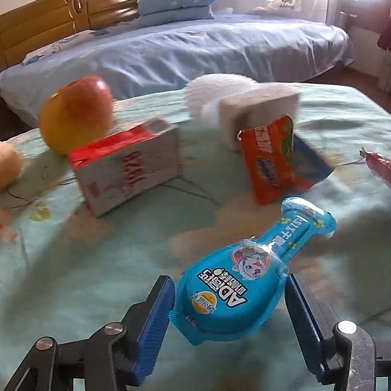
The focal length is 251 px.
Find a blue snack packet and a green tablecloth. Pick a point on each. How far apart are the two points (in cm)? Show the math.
Blue snack packet: pixel (247, 283), depth ≈ 10.8 cm
Green tablecloth: pixel (64, 283), depth ≈ 13.8 cm
Difference in the image plane ≈ 12.0 cm
Depth difference = 13.8 − 10.8 = 3.0 cm
Total distance = √(difference in the image plane² + depth difference²) = √(12.0² + 3.0²) = 12.4 cm
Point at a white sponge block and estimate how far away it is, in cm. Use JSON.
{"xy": [259, 113], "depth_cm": 20.6}
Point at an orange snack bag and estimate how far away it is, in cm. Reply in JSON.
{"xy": [271, 157], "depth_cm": 17.6}
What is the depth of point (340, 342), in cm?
6.7
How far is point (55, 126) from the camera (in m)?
0.19
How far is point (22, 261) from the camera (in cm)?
14.6
